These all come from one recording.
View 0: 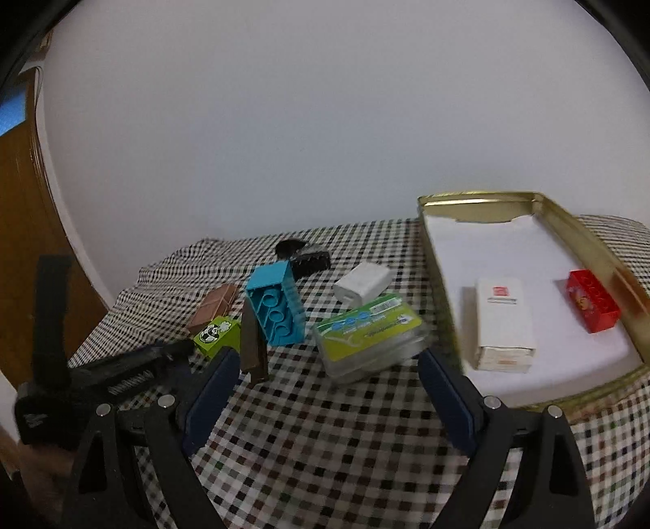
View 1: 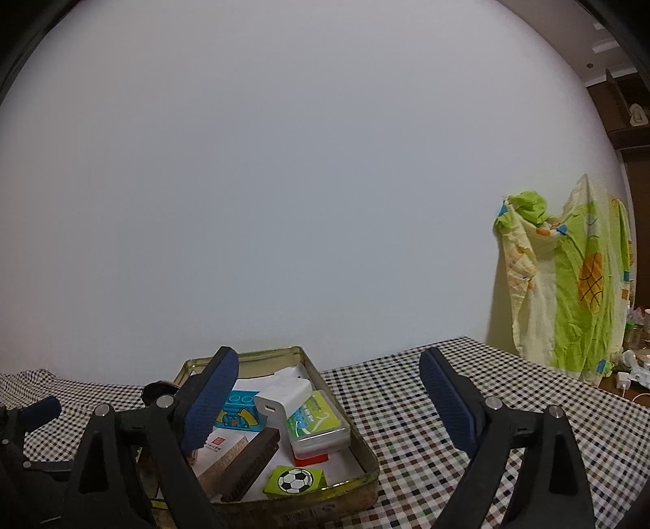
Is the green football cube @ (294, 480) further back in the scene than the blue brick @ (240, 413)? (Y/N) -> N
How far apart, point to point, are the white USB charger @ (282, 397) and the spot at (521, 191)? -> 74.1 centimeters
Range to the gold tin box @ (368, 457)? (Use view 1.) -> 16.1 centimeters
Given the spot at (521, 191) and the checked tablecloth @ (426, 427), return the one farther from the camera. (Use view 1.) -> the spot at (521, 191)
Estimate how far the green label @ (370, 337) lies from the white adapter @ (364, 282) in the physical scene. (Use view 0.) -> 7.5 centimeters
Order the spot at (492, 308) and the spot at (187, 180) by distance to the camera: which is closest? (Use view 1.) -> the spot at (187, 180)
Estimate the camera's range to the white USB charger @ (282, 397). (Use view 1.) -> 20.7 centimeters
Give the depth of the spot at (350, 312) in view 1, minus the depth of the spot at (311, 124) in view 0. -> 11.4 centimeters
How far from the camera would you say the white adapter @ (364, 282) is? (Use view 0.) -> 22.8 centimeters
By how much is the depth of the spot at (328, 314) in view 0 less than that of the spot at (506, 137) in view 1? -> 24.4 centimeters
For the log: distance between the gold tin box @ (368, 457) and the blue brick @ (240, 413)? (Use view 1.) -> 15.3 centimeters
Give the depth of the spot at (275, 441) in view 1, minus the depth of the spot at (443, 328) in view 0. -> 4.8 centimeters
